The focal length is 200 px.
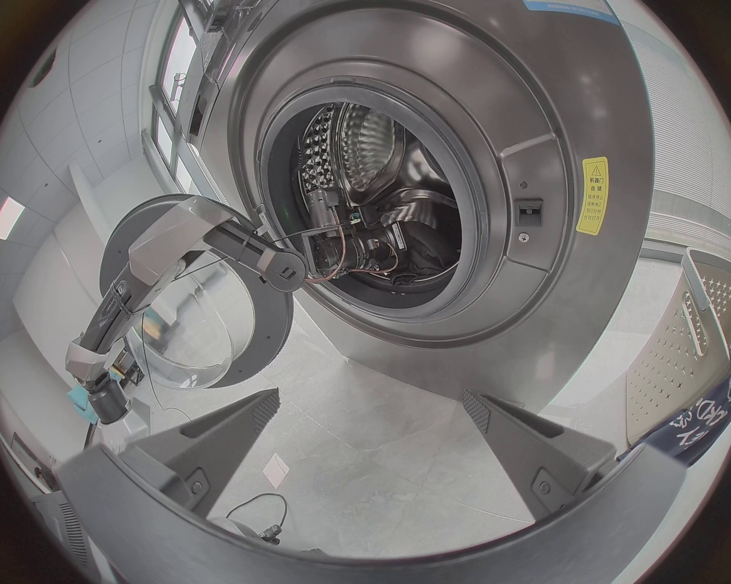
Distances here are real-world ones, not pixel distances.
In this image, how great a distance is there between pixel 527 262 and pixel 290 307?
413 mm

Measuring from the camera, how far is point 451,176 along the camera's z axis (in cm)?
13.0

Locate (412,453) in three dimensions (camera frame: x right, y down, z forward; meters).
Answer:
(0.109, 0.381, 0.375)

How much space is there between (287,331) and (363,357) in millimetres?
232

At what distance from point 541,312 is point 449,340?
139 mm

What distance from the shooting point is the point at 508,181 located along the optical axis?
0.363ft

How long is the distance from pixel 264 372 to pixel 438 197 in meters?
0.913

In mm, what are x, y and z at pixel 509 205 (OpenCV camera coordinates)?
(108, -65, 121)

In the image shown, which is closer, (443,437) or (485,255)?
(485,255)

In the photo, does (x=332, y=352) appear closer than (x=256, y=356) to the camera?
No

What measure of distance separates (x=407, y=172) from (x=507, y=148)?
350mm

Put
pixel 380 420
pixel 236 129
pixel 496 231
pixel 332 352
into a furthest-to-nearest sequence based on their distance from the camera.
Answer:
1. pixel 332 352
2. pixel 380 420
3. pixel 236 129
4. pixel 496 231

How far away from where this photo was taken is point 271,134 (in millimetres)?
178

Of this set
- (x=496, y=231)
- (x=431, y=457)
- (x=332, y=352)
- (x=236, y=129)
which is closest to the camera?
(x=496, y=231)

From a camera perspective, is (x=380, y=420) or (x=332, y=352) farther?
(x=332, y=352)

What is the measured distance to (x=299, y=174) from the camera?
0.972ft

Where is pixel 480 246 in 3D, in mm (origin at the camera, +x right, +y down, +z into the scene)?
(100, -39, 156)

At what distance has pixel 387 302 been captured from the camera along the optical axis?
32.9 centimetres

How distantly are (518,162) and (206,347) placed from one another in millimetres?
571

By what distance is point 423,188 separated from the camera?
408mm

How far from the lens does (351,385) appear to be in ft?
1.923

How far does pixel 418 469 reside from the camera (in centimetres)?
34.1

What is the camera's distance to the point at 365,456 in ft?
1.329
